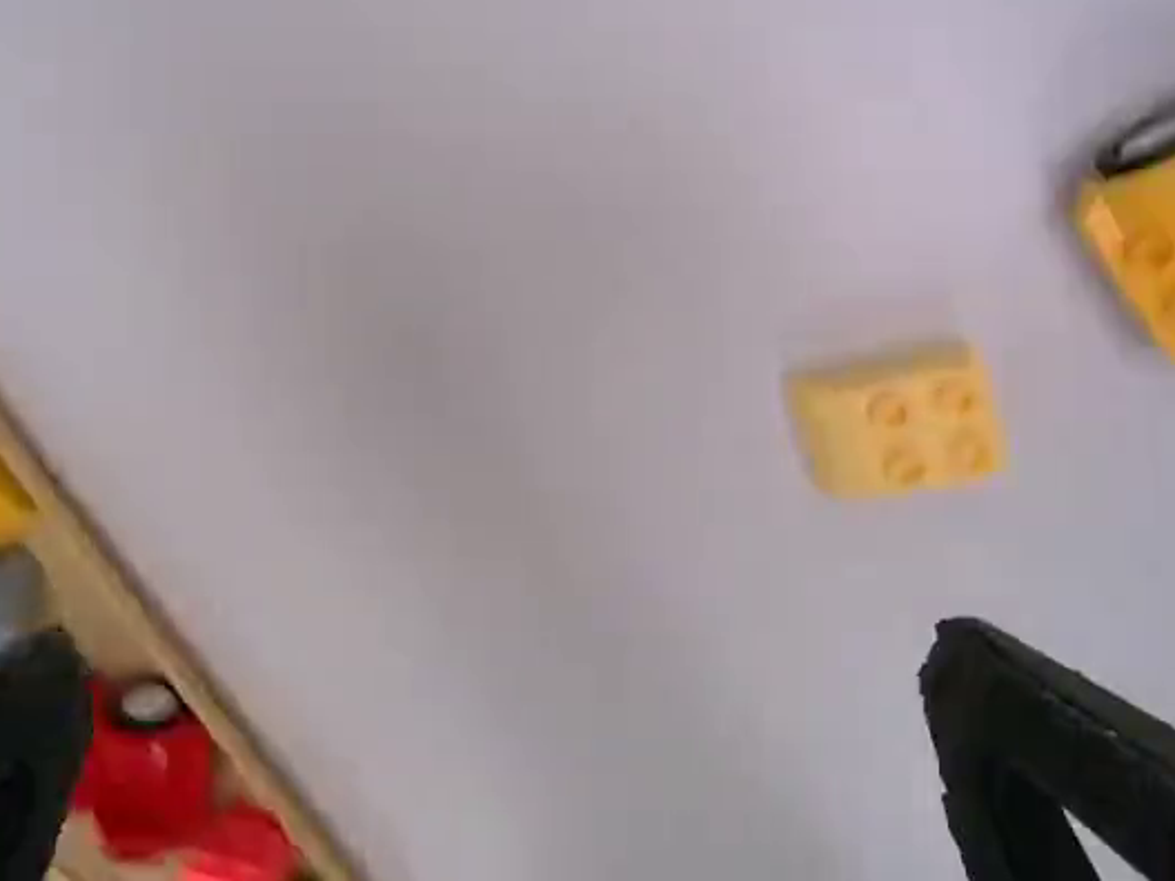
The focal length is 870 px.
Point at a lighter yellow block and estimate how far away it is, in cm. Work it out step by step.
Location: (897, 423)
Edge pixels: (805, 444), (992, 405)
Size in the image = √((992 − 805)² + (444 − 405)²) = 191 px
Physical size ≈ 4.8 cm
Depth = focal length × physical size ÷ size in the image = 870 × 4.8 ÷ 191 = 21.9 cm
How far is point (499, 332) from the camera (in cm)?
26.0
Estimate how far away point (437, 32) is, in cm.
24.0
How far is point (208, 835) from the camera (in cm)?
31.0
